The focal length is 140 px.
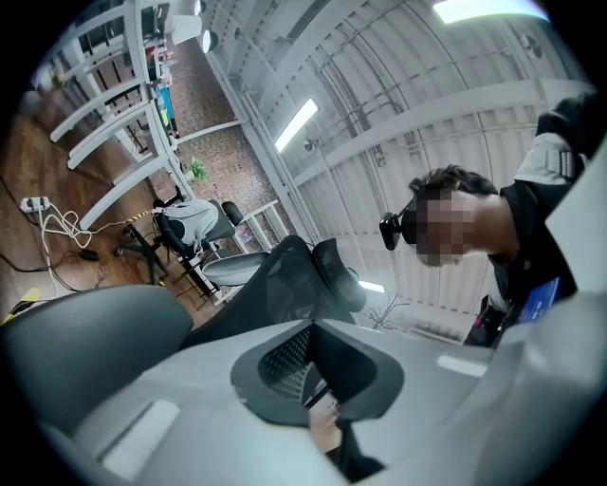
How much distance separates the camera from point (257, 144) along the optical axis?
2.800 metres

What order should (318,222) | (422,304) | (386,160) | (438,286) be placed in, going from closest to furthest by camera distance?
(386,160) → (438,286) → (422,304) → (318,222)

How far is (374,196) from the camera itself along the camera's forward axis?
212.7 centimetres

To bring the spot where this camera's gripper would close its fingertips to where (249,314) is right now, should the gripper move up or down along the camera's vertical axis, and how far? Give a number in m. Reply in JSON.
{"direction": "down", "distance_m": 0.128}

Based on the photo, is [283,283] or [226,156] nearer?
[283,283]

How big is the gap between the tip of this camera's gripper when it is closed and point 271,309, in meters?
0.325

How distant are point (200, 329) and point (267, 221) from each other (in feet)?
9.557

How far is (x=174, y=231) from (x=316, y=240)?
282.8 cm

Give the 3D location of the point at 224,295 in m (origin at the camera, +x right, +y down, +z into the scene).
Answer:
(-1.388, 0.848, 2.138)

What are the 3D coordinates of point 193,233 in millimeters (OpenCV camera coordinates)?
(-902, -89, 958)

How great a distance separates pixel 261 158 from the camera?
287.3 centimetres

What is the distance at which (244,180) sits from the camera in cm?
273.8

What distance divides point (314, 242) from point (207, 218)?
8.884ft

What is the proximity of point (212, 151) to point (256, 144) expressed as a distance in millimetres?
976

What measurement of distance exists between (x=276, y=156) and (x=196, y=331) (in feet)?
10.774

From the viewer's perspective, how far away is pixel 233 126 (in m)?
2.512

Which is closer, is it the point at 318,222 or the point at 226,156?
the point at 226,156

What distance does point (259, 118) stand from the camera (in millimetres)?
2348

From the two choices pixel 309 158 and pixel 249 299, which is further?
pixel 309 158

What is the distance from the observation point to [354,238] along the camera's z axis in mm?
2527

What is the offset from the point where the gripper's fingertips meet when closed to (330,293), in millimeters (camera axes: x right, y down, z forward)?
(87, 144, 450)

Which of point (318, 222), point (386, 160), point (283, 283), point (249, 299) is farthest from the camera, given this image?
point (318, 222)

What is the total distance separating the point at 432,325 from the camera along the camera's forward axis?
7.593 ft

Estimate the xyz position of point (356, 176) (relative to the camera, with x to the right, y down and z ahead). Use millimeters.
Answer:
(805, -1139, 2159)

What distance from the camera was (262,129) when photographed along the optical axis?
2.520 meters

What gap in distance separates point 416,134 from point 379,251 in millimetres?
2042

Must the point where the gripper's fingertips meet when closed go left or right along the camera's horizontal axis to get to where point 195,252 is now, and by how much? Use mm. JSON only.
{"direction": "left", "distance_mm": 903}
